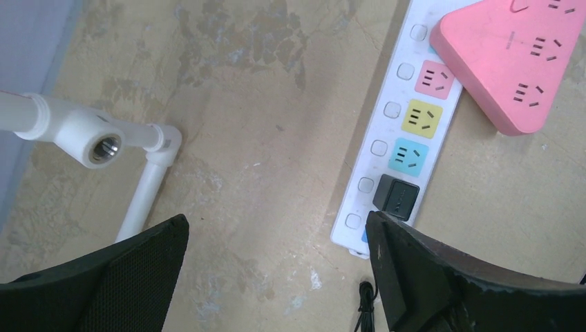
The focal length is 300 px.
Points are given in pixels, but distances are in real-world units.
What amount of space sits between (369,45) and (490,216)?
0.24 m

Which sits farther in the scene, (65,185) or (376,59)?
(65,185)

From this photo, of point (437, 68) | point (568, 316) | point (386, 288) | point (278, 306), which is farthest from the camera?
point (278, 306)

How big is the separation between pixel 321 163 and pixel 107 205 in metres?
0.31

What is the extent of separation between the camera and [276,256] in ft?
1.22

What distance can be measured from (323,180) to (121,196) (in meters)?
0.28

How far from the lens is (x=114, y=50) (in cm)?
40.3

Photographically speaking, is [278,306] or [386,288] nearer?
[386,288]

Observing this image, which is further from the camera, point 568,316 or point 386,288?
point 386,288

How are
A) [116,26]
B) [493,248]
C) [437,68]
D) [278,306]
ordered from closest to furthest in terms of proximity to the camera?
[437,68]
[493,248]
[278,306]
[116,26]

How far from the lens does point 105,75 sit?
40.7cm

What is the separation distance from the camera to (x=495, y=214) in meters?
0.33

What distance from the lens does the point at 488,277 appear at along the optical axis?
6.6 centimetres

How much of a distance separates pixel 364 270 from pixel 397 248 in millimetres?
267

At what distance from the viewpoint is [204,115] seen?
15.07 inches

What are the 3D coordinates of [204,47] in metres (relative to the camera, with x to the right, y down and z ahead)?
(-0.119, -0.155, 0.379)

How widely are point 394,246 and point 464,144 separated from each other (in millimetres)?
271

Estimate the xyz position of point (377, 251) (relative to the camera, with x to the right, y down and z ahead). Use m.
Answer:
(0.035, 0.036, 0.130)

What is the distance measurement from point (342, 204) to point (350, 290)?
0.11 metres

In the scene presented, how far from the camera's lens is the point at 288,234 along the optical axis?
0.37 metres

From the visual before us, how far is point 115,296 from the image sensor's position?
0.09 meters

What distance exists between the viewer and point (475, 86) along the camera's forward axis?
280 mm

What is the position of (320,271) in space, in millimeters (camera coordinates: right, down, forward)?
(28, 126, 363)
